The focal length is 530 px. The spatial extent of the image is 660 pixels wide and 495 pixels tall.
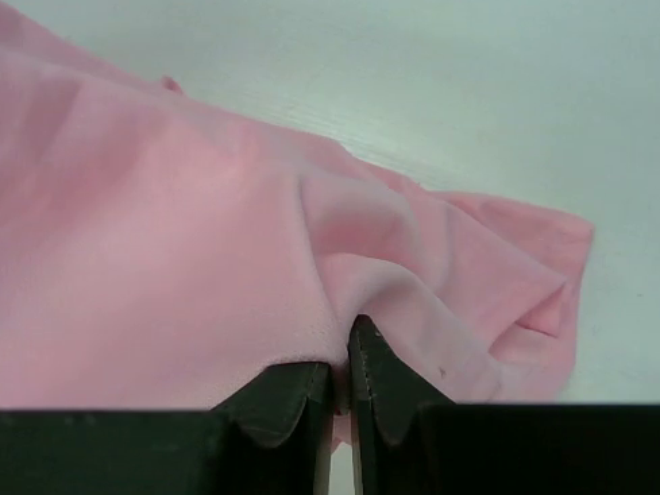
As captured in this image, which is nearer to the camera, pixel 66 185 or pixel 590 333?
pixel 66 185

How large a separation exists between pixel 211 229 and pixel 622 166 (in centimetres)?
28.1

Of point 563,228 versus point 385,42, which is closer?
point 563,228

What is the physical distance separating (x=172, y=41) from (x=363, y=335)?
348 mm

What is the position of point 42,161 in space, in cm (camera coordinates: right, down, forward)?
(-11.7, -3.5, 21.8)

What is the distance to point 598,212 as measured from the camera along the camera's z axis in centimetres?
33.9

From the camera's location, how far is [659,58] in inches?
14.20

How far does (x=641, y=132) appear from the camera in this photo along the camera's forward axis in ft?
1.15

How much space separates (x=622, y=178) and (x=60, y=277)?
0.33 m

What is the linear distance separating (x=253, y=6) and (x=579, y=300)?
0.31m

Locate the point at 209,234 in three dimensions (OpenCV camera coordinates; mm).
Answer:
(-45, -5, 202)

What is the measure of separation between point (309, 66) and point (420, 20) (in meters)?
0.09

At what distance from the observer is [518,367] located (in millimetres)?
300

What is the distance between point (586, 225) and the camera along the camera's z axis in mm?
334

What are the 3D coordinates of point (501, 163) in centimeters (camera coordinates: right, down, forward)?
(11.4, -5.6, 35.2)

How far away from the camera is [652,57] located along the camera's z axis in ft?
1.19

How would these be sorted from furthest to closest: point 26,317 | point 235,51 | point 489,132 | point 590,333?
point 235,51, point 489,132, point 590,333, point 26,317

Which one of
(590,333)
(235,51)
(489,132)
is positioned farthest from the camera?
(235,51)

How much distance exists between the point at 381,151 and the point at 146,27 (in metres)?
0.20

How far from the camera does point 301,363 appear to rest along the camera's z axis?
0.10 metres

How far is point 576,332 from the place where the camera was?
31.9 cm

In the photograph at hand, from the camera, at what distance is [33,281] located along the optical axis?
0.695 ft

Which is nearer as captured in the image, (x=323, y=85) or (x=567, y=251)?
(x=567, y=251)
